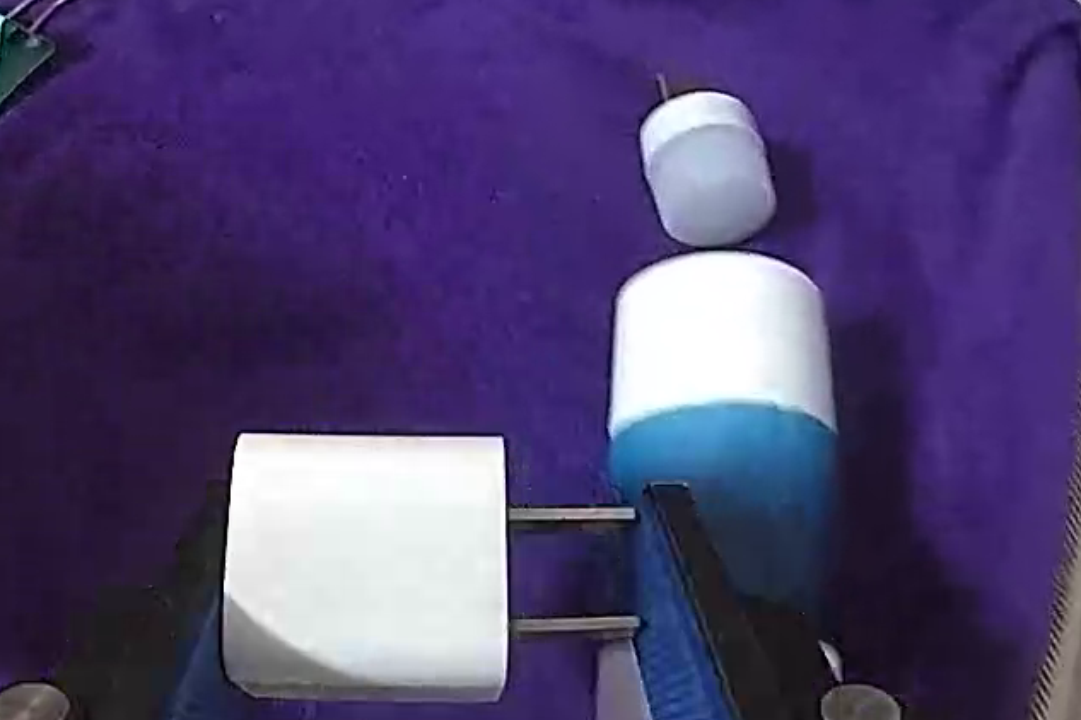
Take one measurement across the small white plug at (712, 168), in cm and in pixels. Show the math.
Real size: about 2.3 cm
Edge pixels: (648, 185), (767, 155)
Size in the image = sqrt((767 - 648)^2 + (185 - 155)^2) = 123 px
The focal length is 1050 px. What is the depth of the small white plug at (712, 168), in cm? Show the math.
Distance from the camera = focal length * real size / size in the image = 1050 * 2.3 / 123 = 19.6 cm
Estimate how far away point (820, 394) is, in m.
0.15
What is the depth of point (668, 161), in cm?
19.5
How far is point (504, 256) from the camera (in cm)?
20.5
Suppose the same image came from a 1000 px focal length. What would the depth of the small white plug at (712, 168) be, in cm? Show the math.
Distance from the camera = focal length * real size / size in the image = 1000 * 2.3 / 123 = 18.7 cm
